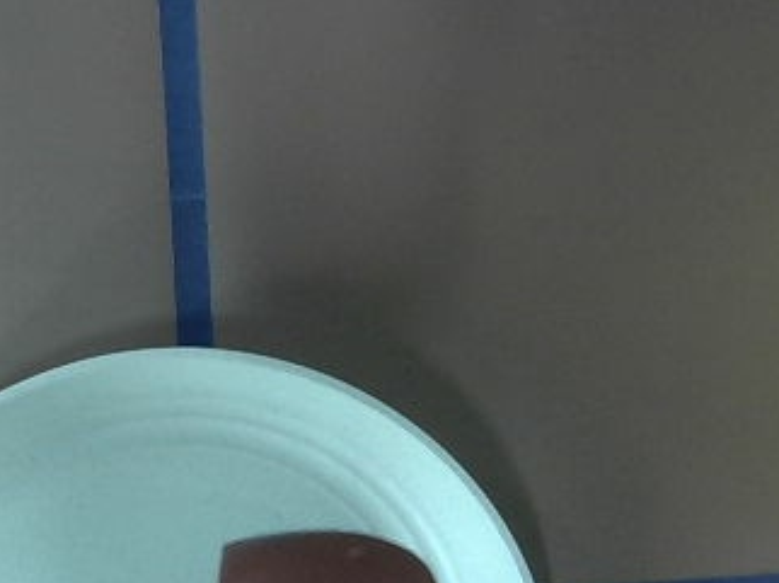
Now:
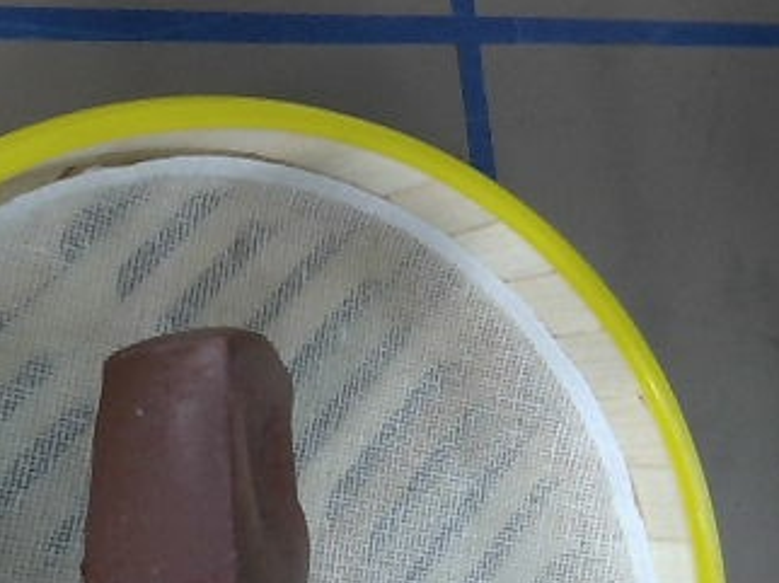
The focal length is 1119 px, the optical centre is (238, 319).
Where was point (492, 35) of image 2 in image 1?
out of view
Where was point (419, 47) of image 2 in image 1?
out of view
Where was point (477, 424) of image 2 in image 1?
out of view
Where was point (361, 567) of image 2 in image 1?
out of view
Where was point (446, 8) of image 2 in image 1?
out of view
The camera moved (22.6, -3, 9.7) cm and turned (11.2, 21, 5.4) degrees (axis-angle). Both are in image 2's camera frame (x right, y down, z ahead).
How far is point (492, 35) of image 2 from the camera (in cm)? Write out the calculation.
Match in image 1: out of view, so can't triangulate
Depth by eye ≈ 39.3 cm
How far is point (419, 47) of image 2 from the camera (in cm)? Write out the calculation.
Match in image 1: out of view, so can't triangulate
Depth by eye ≈ 38.0 cm
